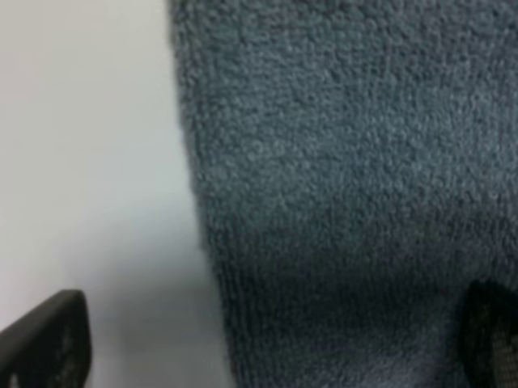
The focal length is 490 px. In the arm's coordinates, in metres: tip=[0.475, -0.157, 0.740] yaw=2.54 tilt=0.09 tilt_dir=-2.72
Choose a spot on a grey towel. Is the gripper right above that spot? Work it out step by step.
Grey towel: pixel (348, 162)
Going straight down, the gripper lands at: (271, 317)
Offset right in the image ≈ 0.016 m
Offset up in the image ≈ 0.039 m
Image right, in the arm's axes = (cos(yaw), sin(yaw)) = (cos(2.54), sin(2.54)) = (-0.824, 0.566)
Image up, in the arm's axes = (-sin(yaw), cos(yaw)) = (-0.566, -0.824)
Move = offset right · image right + offset up · image up = 0.016 · (-0.824, 0.566) + 0.039 · (-0.566, -0.824) = (-0.035, -0.023) m
New position = tip + move = (0.475, -0.157) + (-0.035, -0.023) = (0.440, -0.180) m
Length of the move = √((-0.035)² + (-0.023)²) = 0.042 m
Lined up (within 0.02 m)? 0.042 ≥ 0.02, so no
